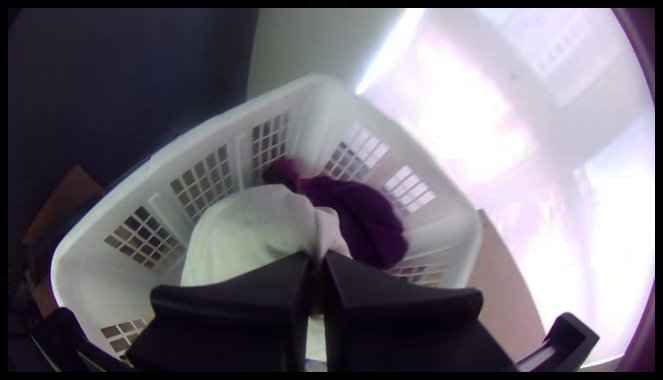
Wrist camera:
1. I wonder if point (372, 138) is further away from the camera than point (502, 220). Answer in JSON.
{"result": false}
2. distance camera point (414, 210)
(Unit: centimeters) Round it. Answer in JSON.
{"result_cm": 41}
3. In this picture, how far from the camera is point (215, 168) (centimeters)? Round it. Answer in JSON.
{"result_cm": 33}
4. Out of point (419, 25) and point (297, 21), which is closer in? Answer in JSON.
{"result": "point (419, 25)"}
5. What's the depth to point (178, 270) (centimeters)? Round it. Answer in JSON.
{"result_cm": 40}
